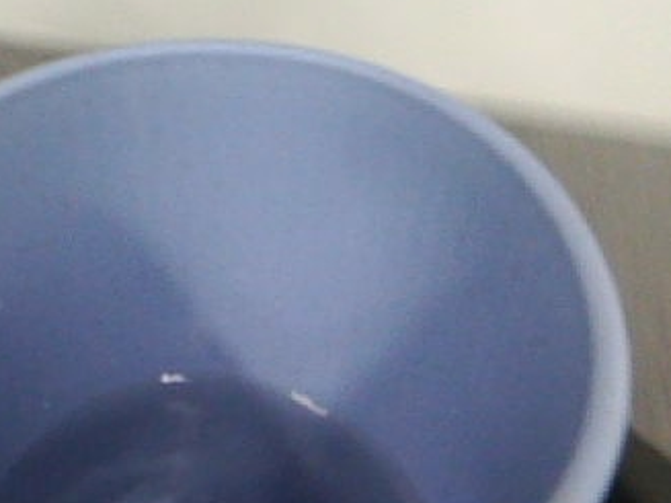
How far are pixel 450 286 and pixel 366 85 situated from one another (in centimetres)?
2.3

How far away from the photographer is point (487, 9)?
42.0 cm

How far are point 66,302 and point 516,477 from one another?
0.05m

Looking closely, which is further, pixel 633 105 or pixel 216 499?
pixel 633 105

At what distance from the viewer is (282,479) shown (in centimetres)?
13.3

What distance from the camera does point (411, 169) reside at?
0.11 meters

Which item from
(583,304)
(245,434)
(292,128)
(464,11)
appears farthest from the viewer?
(464,11)

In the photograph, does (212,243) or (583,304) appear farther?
(212,243)

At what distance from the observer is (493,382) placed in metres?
0.11

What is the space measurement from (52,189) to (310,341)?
0.129 ft

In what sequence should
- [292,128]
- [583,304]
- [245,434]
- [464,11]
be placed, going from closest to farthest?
[583,304], [292,128], [245,434], [464,11]

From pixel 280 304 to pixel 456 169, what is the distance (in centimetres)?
3.4

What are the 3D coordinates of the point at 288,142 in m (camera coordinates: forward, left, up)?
(0.114, 0.005, 0.012)

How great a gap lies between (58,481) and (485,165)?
66mm

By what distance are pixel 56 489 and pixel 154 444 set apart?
14 mm

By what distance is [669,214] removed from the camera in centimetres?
39.6

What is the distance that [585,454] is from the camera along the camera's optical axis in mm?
79

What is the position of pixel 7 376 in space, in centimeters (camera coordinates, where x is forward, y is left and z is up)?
(11.4, 3.8, -1.5)

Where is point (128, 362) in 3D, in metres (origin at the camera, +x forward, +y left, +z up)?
(0.130, 0.027, -0.014)

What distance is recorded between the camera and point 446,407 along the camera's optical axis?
115mm

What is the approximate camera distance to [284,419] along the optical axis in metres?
0.14

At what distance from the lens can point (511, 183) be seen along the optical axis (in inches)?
3.88

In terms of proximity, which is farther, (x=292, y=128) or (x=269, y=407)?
(x=269, y=407)
